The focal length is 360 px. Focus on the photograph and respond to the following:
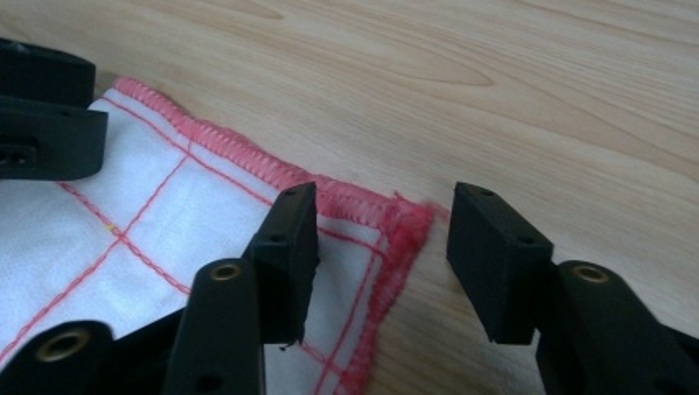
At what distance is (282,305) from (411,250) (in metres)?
0.04

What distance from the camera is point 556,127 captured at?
4.95 inches

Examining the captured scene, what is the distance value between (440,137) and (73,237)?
0.12 m

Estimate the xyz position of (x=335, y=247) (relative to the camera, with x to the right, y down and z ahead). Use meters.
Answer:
(-0.004, 0.013, 0.095)

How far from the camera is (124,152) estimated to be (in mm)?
119

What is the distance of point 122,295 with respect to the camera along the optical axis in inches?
3.64

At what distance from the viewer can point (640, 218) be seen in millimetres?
109

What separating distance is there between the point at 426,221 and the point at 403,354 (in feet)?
0.13

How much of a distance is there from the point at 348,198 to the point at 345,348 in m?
0.04

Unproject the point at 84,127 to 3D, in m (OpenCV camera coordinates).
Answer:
(-0.086, -0.023, 0.116)

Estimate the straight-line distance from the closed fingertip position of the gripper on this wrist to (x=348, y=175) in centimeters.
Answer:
2.1

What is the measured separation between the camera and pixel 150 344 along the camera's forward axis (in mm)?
62

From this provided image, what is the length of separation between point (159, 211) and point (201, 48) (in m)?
0.09

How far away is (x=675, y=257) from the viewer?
0.338 feet

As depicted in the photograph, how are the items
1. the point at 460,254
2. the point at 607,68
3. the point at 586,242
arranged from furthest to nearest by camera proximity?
the point at 607,68 > the point at 586,242 > the point at 460,254

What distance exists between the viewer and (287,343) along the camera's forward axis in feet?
0.24

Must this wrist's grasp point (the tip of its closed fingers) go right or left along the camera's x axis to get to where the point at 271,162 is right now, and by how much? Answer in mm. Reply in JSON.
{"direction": "left", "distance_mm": 33}

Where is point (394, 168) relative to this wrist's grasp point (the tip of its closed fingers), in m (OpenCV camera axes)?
(0.007, -0.016, 0.012)

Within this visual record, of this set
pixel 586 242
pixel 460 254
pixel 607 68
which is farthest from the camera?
pixel 607 68

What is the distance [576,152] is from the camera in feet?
0.40

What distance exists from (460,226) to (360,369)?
0.05 m

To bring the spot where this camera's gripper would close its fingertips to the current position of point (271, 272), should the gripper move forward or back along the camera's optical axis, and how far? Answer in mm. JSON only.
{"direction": "back", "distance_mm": 44}

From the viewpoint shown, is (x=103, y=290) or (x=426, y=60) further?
(x=426, y=60)

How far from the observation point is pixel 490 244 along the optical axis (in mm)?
72

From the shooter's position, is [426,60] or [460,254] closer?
[460,254]

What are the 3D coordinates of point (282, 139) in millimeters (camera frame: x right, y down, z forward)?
(-25, -22, 134)

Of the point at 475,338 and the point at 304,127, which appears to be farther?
the point at 304,127
